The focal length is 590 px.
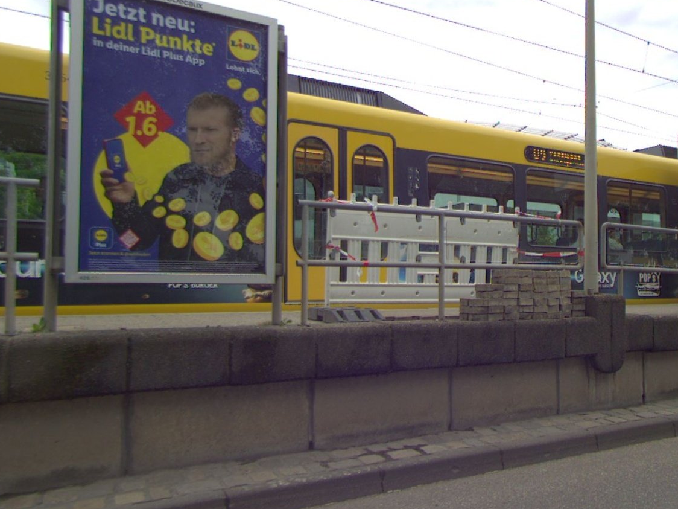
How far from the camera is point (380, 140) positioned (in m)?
7.51

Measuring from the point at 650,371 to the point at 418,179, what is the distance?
141 inches

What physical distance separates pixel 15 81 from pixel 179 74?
8.59ft

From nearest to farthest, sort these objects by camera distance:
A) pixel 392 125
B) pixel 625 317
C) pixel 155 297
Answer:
pixel 625 317 < pixel 155 297 < pixel 392 125

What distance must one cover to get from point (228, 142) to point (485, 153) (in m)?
4.84

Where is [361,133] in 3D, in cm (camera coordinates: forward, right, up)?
(740, 29, 143)

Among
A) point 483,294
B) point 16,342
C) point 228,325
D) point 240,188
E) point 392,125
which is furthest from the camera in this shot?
point 392,125

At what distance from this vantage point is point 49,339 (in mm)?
3645

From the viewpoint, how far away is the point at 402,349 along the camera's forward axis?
453 centimetres

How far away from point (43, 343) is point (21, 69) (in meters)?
3.55

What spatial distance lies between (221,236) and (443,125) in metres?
4.56

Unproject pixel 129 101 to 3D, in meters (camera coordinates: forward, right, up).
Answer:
(4.08, -1.33, 0.95)

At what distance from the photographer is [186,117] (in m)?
4.18

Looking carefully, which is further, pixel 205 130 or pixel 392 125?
pixel 392 125

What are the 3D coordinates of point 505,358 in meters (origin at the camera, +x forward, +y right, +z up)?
(5.06, 1.46, -0.88)

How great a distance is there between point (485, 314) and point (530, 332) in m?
0.48

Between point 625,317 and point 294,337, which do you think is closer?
point 294,337

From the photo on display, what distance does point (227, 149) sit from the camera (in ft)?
14.1

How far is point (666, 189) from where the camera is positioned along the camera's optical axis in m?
9.70

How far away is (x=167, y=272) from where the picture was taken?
4.08 metres

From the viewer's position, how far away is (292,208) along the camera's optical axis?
441 centimetres

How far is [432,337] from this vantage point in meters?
4.63
